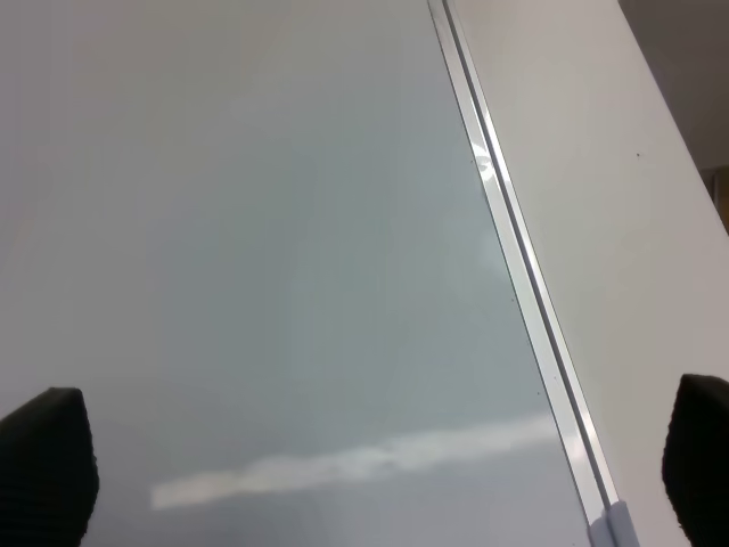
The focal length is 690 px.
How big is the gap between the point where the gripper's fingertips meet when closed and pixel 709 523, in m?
0.053

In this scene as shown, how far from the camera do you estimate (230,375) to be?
1.187 ft

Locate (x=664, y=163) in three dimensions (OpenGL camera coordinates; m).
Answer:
(0.185, 0.069, -0.436)

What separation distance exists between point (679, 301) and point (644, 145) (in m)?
0.112

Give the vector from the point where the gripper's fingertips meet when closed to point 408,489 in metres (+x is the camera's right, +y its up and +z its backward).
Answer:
(0.017, -0.072, -0.211)

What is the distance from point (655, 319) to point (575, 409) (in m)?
0.072

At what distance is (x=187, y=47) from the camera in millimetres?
486

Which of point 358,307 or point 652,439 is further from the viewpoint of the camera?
point 358,307

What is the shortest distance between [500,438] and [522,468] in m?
0.017

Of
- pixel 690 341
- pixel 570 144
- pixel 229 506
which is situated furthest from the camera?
pixel 570 144

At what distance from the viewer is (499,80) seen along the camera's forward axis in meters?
0.473

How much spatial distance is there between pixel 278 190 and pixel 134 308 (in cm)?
10.9

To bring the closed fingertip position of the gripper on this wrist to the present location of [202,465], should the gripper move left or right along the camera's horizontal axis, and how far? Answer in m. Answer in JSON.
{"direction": "left", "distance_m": 0.082}

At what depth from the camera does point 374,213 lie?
416mm

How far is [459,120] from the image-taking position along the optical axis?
453mm

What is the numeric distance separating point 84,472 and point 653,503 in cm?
28.9

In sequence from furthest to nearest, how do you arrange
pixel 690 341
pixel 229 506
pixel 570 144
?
pixel 570 144
pixel 690 341
pixel 229 506

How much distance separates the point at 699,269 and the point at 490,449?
16.5cm

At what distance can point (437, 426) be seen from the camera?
1.140 ft

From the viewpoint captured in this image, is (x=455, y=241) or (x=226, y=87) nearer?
(x=455, y=241)

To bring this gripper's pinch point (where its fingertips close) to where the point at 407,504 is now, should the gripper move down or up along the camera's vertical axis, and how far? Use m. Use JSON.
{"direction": "down", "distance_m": 0.078}

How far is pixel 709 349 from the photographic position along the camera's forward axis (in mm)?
370

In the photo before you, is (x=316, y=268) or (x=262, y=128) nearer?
(x=316, y=268)

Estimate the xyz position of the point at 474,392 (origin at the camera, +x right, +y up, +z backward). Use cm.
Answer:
(5.5, -6.1, -35.7)

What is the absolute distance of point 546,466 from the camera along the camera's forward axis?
0.337m

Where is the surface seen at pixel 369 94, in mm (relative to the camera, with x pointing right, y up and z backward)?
(2, 121, -465)

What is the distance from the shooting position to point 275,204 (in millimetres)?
419
